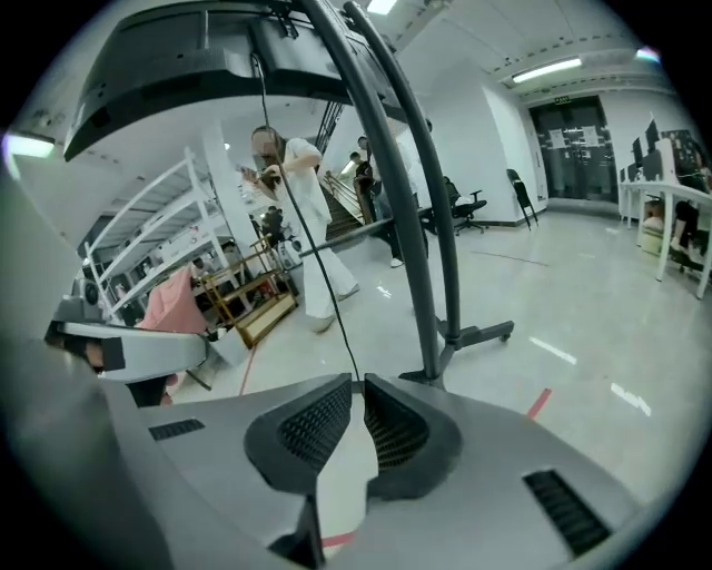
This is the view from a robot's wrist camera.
In the real scene, the point at (x=477, y=239) and the point at (x=218, y=352) are separated by 3.16 m, point to point.
In the real scene, the point at (x=467, y=384) and the point at (x=287, y=331) are separated by 1.31 m, point to point.
In the real scene, the point at (x=381, y=272) and the point at (x=348, y=278) are separated by 0.57 m, point to point.
In terms of distance to the camera, between the point at (x=381, y=272) and the point at (x=348, y=278) the larger belongs to the point at (x=381, y=272).
Of the point at (x=467, y=384) and the point at (x=287, y=331), the one with the larger depth is the point at (x=287, y=331).
